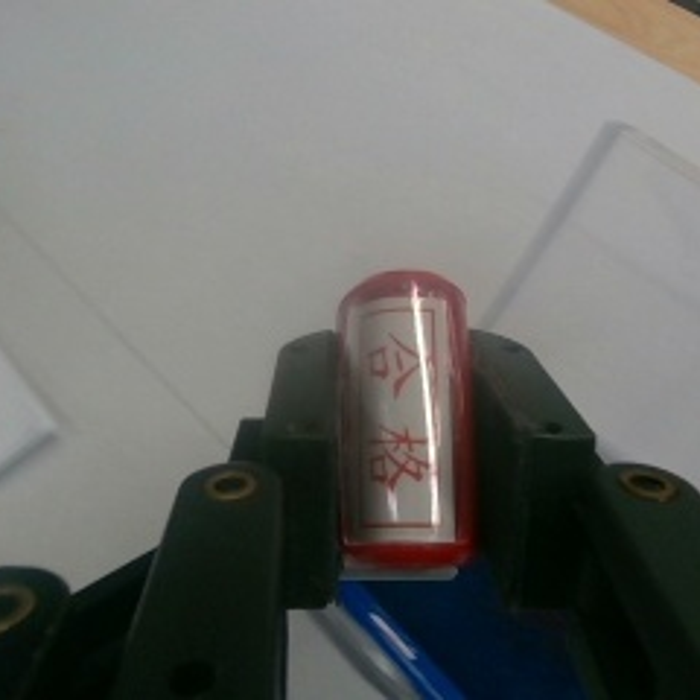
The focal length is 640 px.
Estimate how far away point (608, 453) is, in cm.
20.8
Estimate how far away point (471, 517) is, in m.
0.089
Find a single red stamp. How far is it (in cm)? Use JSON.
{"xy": [403, 424], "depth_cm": 9.1}
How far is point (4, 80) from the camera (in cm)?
29.0
